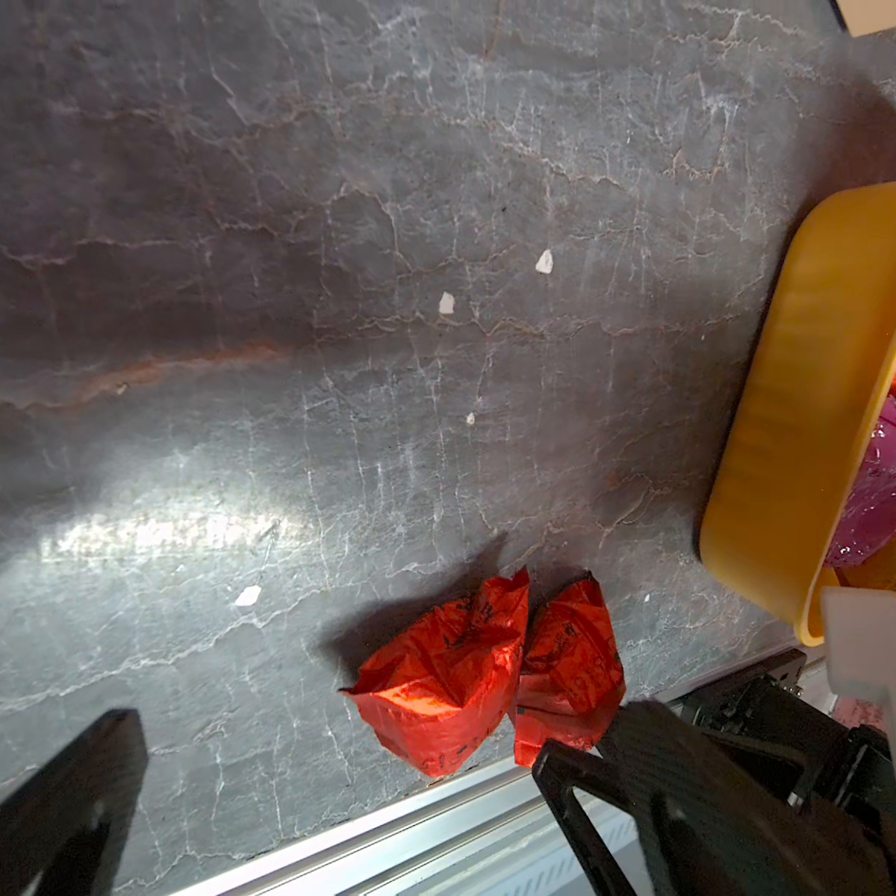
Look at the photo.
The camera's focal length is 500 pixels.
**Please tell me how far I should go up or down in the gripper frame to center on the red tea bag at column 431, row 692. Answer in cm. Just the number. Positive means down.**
6.6

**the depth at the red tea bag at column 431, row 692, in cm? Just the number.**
17.8

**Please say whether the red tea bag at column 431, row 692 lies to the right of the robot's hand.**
Yes.

